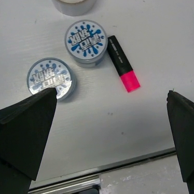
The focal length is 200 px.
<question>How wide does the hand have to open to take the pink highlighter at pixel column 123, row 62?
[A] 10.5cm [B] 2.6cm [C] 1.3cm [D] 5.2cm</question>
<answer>B</answer>
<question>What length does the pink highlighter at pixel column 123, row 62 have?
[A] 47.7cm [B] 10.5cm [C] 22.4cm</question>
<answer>B</answer>
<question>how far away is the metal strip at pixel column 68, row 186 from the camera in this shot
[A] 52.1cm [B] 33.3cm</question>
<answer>B</answer>
